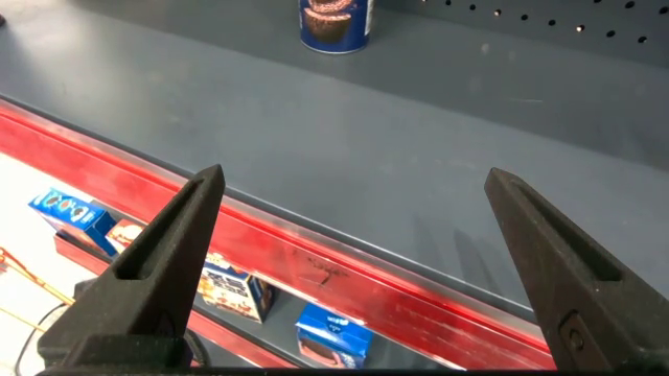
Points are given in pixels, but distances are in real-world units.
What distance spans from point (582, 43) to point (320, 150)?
0.875ft

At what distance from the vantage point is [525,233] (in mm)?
97

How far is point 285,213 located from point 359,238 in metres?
0.04

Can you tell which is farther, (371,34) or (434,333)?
(371,34)

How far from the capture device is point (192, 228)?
93mm

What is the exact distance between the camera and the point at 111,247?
0.62m

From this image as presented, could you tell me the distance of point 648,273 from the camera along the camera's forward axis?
0.17 meters

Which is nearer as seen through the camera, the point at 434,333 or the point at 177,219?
the point at 177,219

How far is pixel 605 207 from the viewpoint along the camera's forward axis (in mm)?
194

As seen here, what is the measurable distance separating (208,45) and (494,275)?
28.3 cm

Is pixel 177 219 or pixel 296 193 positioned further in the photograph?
pixel 296 193

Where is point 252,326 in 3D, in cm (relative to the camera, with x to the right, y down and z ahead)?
(-12.7, 21.8, 53.8)

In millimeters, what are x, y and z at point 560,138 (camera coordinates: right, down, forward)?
(152, -33, 228)

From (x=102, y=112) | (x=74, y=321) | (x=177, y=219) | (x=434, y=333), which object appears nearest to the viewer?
(x=74, y=321)

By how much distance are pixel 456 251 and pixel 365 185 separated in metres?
0.06

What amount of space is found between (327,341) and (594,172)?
1.093ft

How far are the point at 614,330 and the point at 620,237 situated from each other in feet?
0.51

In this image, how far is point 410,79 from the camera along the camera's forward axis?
0.27 metres

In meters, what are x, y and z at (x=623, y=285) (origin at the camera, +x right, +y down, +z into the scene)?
(0.062, 0.021, 0.073)

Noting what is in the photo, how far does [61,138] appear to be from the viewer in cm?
24.5

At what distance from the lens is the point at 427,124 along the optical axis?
0.23 m

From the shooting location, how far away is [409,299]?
0.17m

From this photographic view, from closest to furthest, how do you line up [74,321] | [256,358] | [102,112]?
[74,321]
[102,112]
[256,358]
